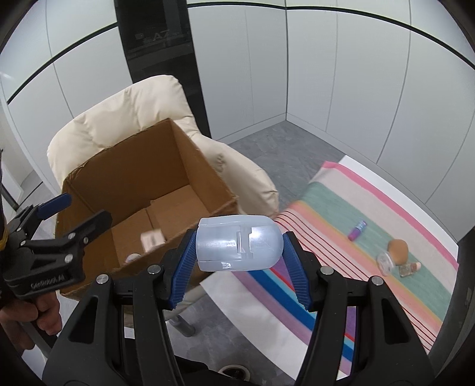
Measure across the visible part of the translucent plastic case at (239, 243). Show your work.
True size ≈ 3.6 cm
Opposite edges: (239, 214), (239, 271)
Size in the image = 271 - 214 = 57 px
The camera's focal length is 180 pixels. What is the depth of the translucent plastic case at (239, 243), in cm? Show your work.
Distance from the camera = focal length * true size / size in the image = 180 * 3.6 / 57 = 11.4 cm
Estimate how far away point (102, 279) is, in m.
0.057
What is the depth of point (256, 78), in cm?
113.2
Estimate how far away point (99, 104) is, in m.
0.412
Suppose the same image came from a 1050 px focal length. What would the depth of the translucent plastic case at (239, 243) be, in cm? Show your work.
Distance from the camera = focal length * true size / size in the image = 1050 * 3.6 / 57 = 66.3 cm
